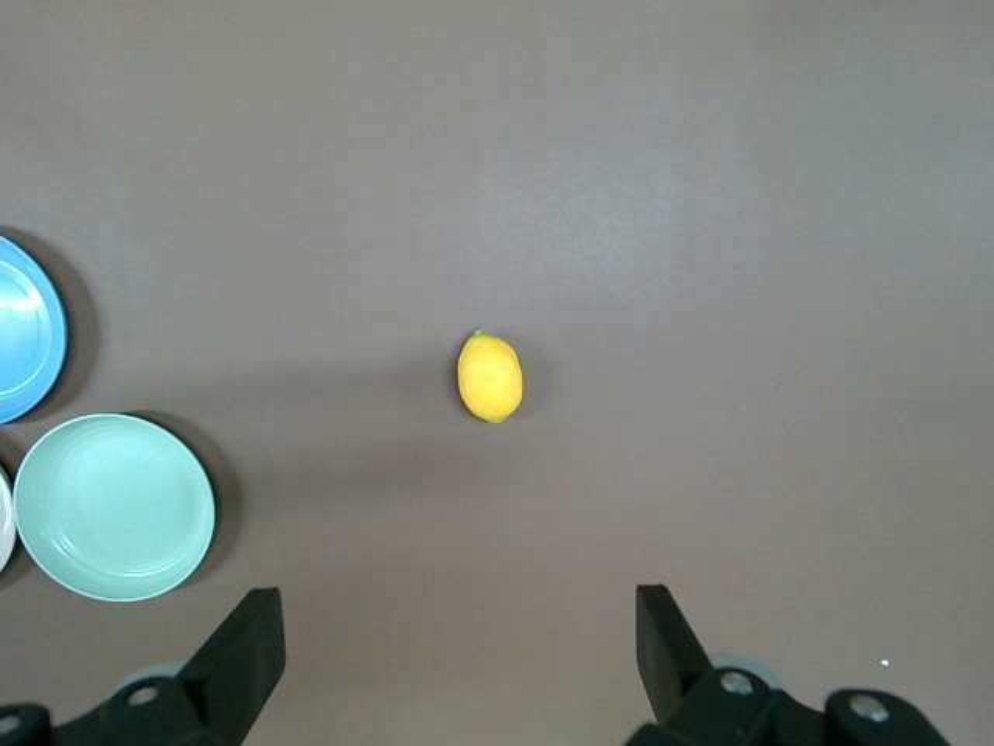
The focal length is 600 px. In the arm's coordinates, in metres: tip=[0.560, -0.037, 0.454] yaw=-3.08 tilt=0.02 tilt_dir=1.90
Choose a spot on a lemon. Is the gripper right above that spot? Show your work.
Lemon: pixel (491, 384)
Spot straight below the gripper: (483, 384)
Error right in the image ~ 0.007 m
Error up in the image ~ 0.000 m
Image right, in the arm's axes = (cos(yaw), sin(yaw)) = (cos(-3.08), sin(-3.08)) = (-0.998, -0.062)
Image up, in the arm's axes = (-sin(yaw), cos(yaw)) = (0.062, -0.998)
Move = error right * image right + error up * image up = 0.007 * (-0.998, -0.062) + 0.000 * (0.062, -0.998) = (-0.007, 0.000) m
Goal = tip + move = (0.560, -0.037) + (-0.007, 0.000) = (0.553, -0.037) m
Length of the move = sqrt((-0.007)**2 + 0.000**2) = 0.007 m
Lined up (within 0.02 m)? 0.007 < 0.02, so yes
